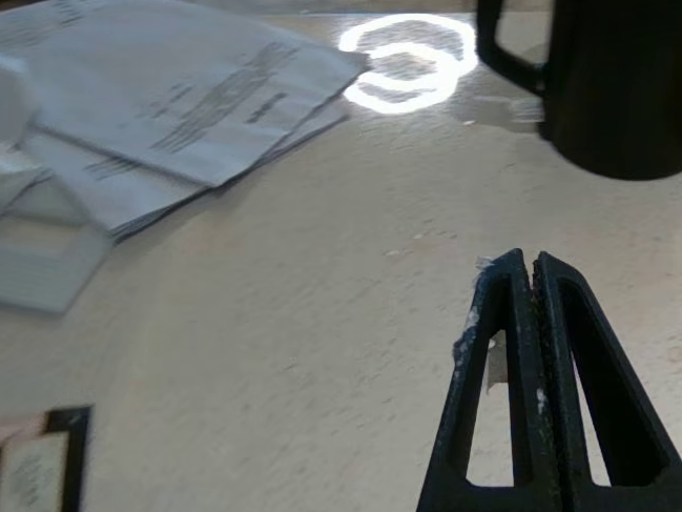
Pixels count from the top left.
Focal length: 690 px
[INFO] pixel (638, 48) depth estimate: 42.2 cm
[INFO] pixel (53, 348) range from camera: 46.4 cm
[INFO] camera depth of pixel (98, 300): 48.7 cm
[INFO] pixel (176, 99) camera distance: 62.7 cm
[INFO] estimated depth of pixel (296, 244): 49.4 cm
[INFO] farther from camera (pixel (153, 23) vs pixel (363, 272)): Pixel (153, 23)
